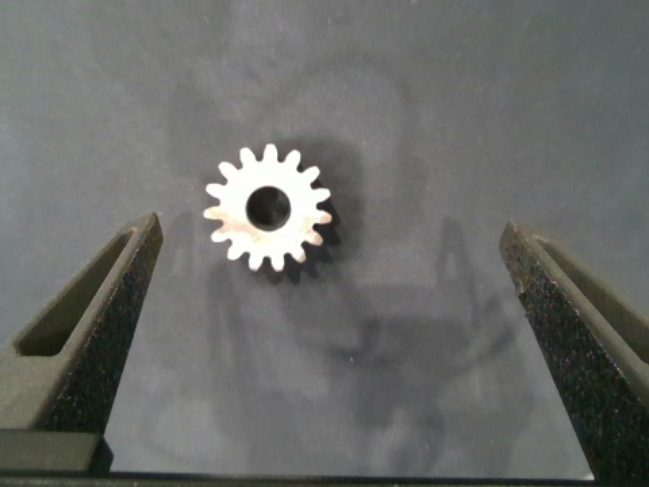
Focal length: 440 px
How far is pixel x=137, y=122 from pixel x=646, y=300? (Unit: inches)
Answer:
8.8 in
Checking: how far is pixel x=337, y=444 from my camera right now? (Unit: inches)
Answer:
7.5 in
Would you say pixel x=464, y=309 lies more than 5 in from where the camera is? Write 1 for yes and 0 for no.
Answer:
1
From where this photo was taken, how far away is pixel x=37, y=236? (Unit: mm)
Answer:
162 mm
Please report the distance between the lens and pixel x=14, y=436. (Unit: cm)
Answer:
5.8 cm
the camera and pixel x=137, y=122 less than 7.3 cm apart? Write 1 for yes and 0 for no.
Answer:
0
